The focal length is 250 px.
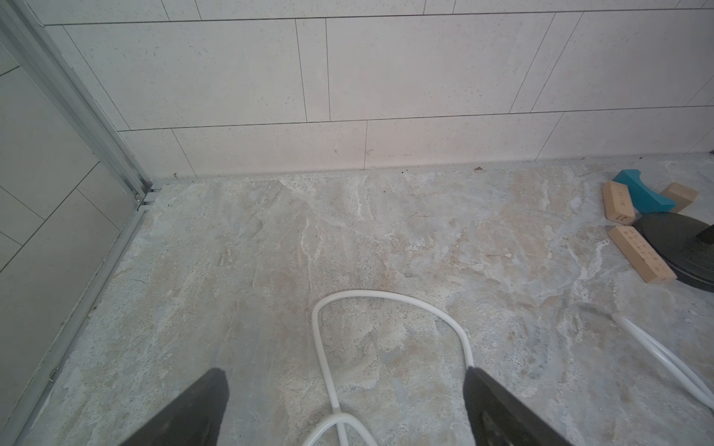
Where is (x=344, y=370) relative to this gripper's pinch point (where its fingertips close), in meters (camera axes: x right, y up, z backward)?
(-0.002, -0.076, -0.150)

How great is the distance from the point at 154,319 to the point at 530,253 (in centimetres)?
46.0

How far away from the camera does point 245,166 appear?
0.439 metres

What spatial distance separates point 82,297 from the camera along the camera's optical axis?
31.9 cm

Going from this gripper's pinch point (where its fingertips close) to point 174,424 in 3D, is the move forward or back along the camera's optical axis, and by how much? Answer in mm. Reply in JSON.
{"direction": "back", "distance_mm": 29}

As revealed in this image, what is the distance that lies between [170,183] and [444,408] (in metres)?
0.502

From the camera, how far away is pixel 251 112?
1.230 ft

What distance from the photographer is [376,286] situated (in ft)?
0.980

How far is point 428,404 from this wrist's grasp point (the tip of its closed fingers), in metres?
0.180

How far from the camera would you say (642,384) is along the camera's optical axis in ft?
0.778

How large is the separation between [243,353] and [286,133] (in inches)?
11.93

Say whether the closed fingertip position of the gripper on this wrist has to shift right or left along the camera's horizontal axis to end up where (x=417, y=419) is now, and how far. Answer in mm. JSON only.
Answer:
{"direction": "right", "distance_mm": 63}

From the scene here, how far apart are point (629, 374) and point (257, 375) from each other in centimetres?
36.3

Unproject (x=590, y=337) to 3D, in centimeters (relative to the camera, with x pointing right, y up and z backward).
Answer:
(25.7, -10.2, -26.3)

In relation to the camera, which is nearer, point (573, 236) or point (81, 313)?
point (81, 313)

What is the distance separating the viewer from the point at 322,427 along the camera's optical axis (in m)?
0.210

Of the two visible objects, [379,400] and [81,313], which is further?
[81,313]

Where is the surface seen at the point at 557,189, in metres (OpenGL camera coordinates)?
(0.338, 0.067, -0.399)

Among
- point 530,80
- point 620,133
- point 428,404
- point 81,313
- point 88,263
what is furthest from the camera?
point 620,133

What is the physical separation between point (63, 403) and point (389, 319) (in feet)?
1.043

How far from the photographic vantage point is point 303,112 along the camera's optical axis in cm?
38.1

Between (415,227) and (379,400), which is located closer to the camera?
(379,400)

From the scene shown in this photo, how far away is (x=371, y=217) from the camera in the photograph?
1.196ft

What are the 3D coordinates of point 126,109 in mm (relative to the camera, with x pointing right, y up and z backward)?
(-318, 169, -361)

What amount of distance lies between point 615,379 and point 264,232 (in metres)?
0.412

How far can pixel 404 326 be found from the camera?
0.887 feet

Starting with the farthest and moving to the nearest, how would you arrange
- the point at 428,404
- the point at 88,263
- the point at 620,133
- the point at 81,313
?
the point at 620,133 > the point at 88,263 > the point at 81,313 > the point at 428,404
